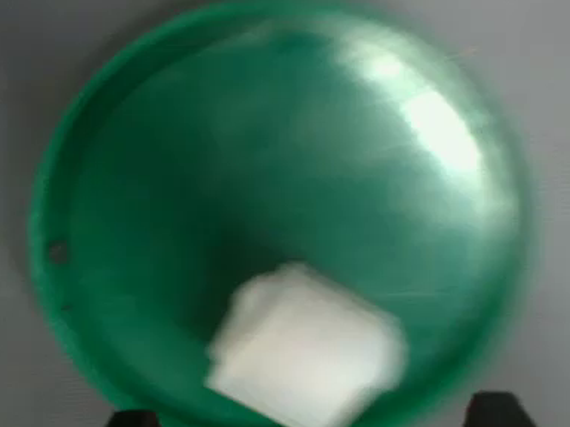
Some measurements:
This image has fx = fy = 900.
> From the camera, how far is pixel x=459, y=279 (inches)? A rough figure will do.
7 in
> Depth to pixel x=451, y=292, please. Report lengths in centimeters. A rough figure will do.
18 cm
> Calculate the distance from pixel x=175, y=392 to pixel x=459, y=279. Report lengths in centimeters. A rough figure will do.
6 cm
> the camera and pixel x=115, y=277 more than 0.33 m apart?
no
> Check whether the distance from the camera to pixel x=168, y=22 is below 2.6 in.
no
